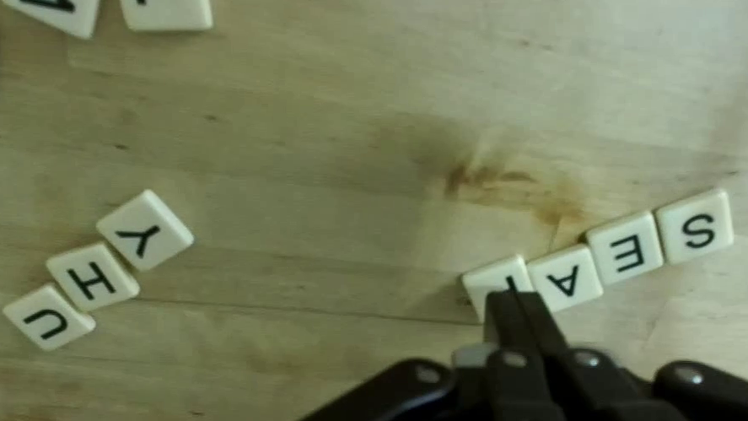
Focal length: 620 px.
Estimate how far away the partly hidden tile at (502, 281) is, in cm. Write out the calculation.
Actual size ≈ 1.9 cm
Opposite edges: (469, 298), (527, 269)
Apparent size = √((527 − 469)² + (298 − 269)²) = 65 px
Distance from the camera = focal length × actual size / apparent size = 620 × 1.9 / 65 = 18.1 cm
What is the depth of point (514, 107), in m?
0.157
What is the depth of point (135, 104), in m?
0.153
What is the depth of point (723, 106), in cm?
15.9
